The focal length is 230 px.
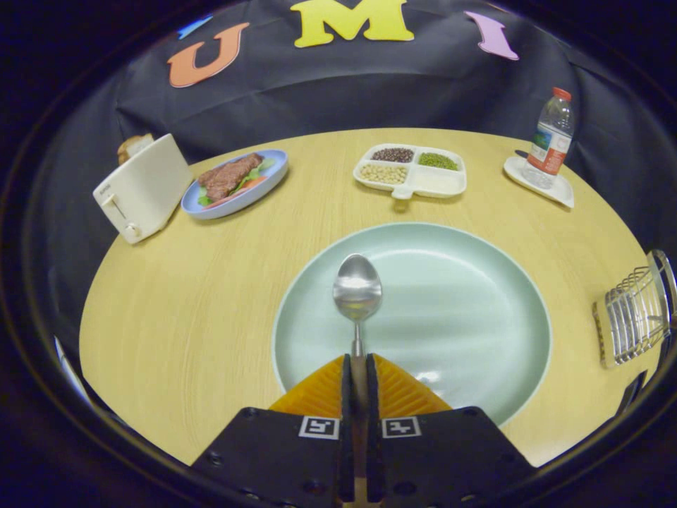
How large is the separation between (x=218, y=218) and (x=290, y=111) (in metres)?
0.493

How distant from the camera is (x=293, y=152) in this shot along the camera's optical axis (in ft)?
1.474

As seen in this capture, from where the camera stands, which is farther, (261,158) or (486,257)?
(261,158)

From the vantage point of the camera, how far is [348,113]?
0.566 metres

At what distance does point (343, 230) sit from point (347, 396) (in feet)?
0.637

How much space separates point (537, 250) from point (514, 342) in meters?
0.140

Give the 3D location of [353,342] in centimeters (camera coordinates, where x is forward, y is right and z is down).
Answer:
(14.8, 0.9, 7.1)

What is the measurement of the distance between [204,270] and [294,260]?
12.0 centimetres

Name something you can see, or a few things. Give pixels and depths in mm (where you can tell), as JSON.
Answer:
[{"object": "pale green plate", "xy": [473, 310], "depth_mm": 152}, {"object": "wire cutlery holder", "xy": [635, 314]}]

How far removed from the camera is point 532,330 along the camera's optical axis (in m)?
0.115

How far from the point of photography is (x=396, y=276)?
188 mm

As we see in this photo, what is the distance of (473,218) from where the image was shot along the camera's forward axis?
0.234m

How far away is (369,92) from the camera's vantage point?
19.61 inches

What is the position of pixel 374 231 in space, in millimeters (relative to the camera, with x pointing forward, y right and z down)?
(197, 31, -23)

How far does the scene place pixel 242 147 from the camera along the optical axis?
0.632 metres

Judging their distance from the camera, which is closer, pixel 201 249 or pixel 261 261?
pixel 261 261

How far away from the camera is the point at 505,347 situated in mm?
122

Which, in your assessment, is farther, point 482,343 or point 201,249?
point 201,249
